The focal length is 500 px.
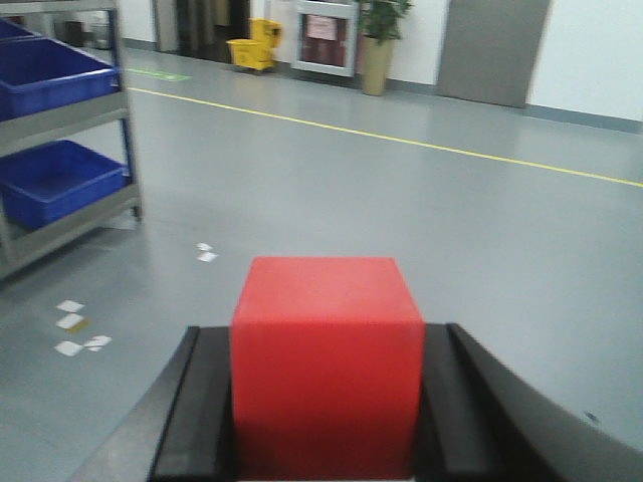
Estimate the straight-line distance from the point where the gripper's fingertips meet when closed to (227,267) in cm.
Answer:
185.0

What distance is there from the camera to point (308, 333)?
0.275ft

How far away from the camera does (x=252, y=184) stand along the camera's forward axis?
2680mm

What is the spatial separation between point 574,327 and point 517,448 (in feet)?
6.200

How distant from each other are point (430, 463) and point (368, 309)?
26mm

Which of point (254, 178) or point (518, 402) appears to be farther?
point (254, 178)

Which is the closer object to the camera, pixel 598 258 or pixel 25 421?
pixel 25 421

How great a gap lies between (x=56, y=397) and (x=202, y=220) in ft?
3.518

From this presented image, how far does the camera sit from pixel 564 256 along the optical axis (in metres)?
2.194

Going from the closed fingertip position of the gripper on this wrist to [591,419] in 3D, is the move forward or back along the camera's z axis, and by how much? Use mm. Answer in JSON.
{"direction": "forward", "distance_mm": 1237}

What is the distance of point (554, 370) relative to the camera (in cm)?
153.8

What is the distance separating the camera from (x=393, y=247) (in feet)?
7.068

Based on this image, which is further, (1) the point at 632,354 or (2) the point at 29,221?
(2) the point at 29,221

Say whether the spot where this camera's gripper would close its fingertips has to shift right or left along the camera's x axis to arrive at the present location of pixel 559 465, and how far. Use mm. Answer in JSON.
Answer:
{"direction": "right", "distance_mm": 33}

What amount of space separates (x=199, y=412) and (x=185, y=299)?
1.717 metres

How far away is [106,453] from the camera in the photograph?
0.248 feet

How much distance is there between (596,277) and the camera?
6.715 ft

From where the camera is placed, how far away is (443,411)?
3.22 inches

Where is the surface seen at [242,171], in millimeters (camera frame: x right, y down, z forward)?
(-444, -301, 2847)

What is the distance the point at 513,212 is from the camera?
257.4 centimetres

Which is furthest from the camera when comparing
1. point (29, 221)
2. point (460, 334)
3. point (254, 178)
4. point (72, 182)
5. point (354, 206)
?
point (254, 178)

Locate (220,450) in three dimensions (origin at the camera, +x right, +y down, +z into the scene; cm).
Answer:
(-1.5, 3.4, 7.5)

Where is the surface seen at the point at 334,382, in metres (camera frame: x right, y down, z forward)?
(0.002, 0.027, 0.086)

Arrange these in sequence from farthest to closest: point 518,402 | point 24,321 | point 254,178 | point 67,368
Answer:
1. point 254,178
2. point 24,321
3. point 67,368
4. point 518,402

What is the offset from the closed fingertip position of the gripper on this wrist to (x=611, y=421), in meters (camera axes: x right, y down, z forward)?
(0.796, 0.512, 1.248)

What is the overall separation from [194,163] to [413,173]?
129.9 centimetres

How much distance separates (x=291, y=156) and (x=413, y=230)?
3.663 feet
